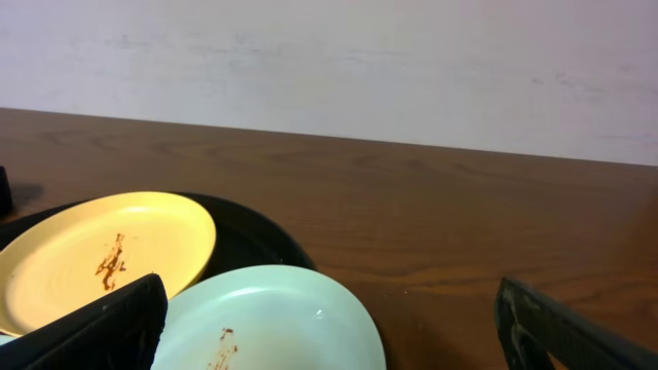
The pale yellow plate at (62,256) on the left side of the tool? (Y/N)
Y
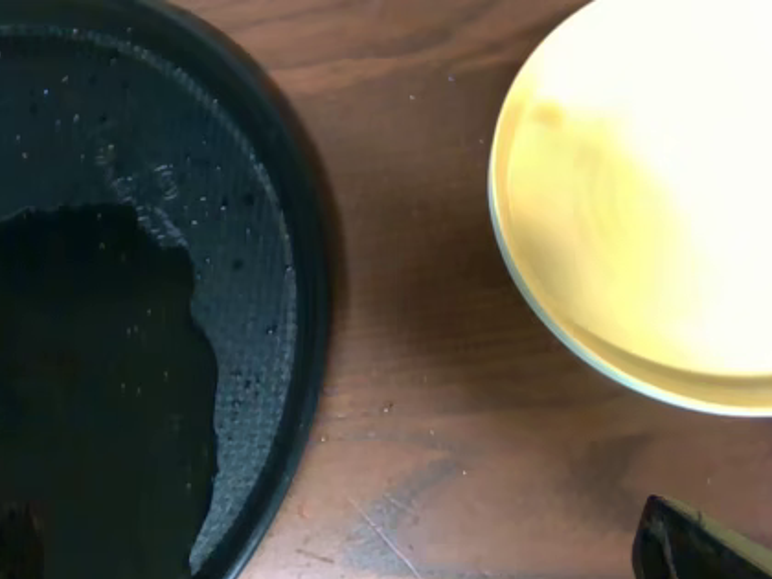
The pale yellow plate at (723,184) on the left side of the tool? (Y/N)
N
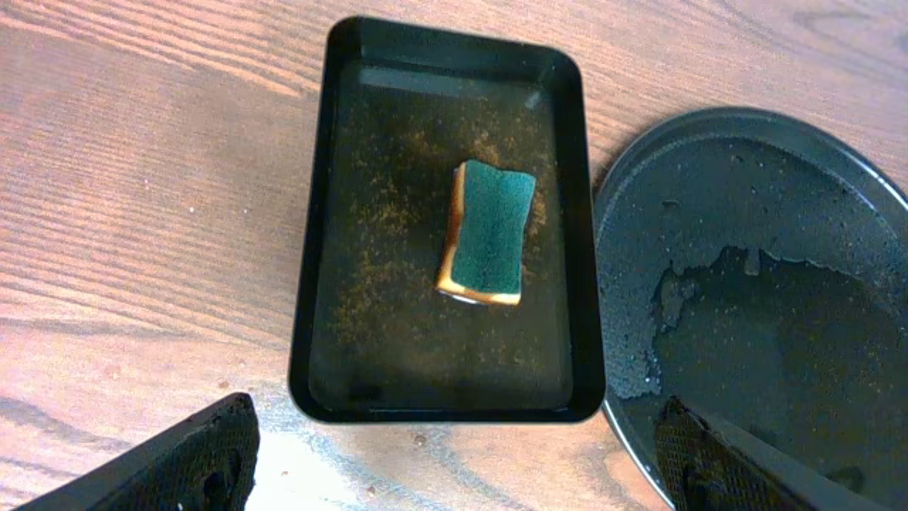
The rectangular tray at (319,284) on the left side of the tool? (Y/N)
Y
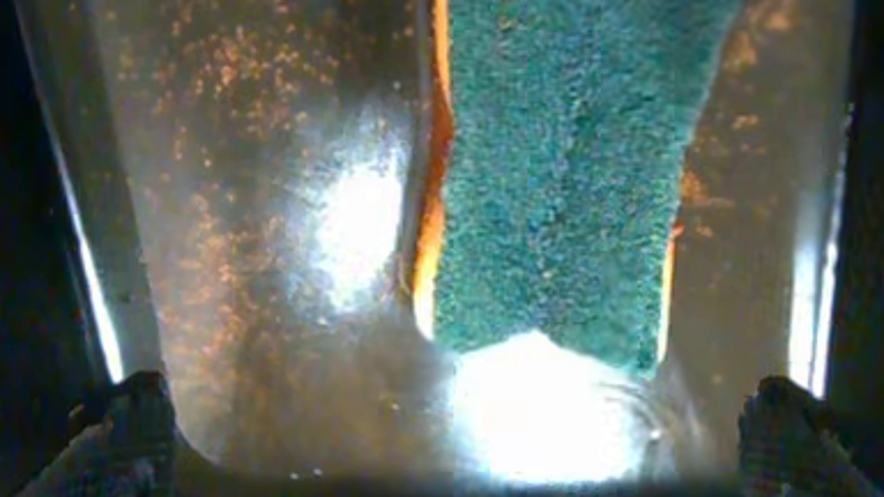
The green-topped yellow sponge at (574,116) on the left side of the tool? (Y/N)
N
